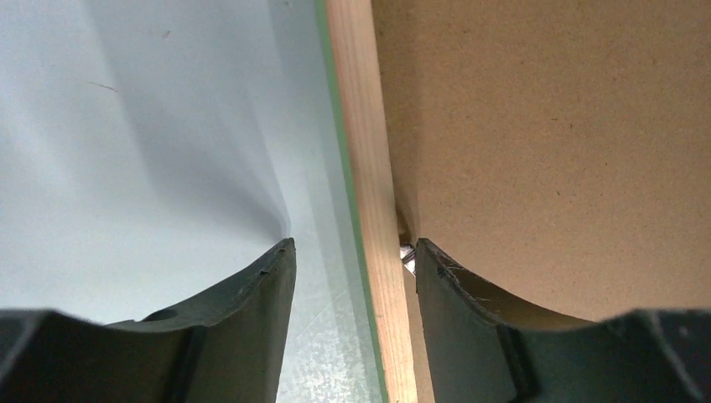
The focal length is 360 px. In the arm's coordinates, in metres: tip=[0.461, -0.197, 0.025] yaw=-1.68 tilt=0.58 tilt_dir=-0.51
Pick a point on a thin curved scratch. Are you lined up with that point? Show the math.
Thin curved scratch: at (341, 293)
Going straight down, the gripper lands at: (340, 232)
Offset right in the picture: about 0.001 m
Offset up in the picture: about -0.032 m
Picture right, in the arm's axes = (cos(yaw), sin(yaw)) = (cos(-1.68), sin(-1.68)) = (-0.109, -0.994)
Picture up, in the arm's axes = (-sin(yaw), cos(yaw)) = (0.994, -0.109)
Move = offset right * picture right + offset up * picture up = 0.001 * (-0.109, -0.994) + (-0.032) * (0.994, -0.109) = (-0.032, 0.002) m
Target = tip + move = (0.461, -0.197) + (-0.032, 0.002) = (0.429, -0.195) m
Length of the move = sqrt((-0.032)^2 + 0.002^2) = 0.032 m
Lined up (within 0.02 m)? 0.032 >= 0.02, so no
